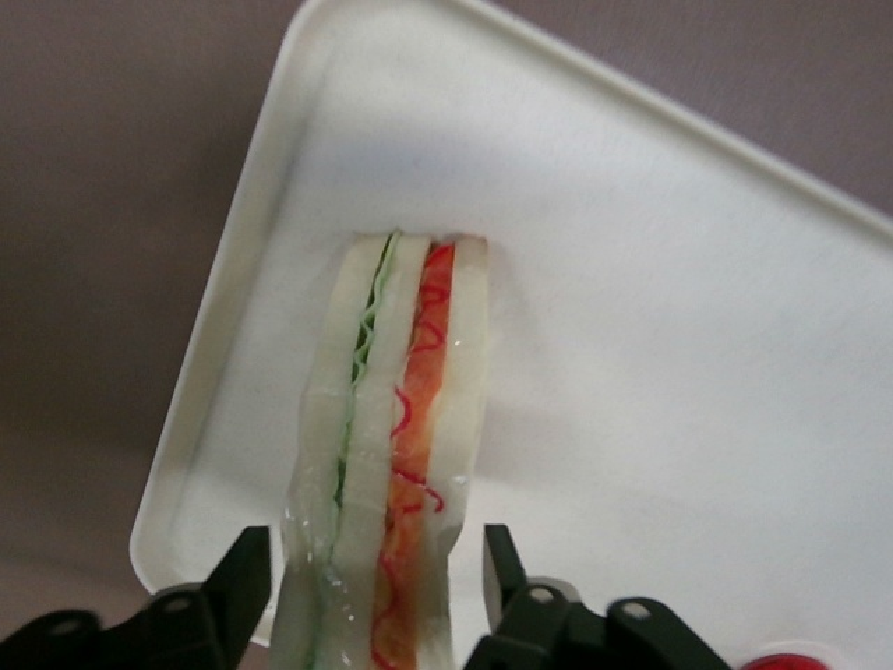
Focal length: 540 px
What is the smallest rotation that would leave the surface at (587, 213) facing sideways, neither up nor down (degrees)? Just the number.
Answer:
90
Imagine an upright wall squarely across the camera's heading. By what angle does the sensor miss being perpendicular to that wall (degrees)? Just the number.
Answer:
19
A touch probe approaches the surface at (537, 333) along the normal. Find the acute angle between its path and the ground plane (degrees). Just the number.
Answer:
90
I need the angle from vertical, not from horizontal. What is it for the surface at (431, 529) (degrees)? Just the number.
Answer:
43
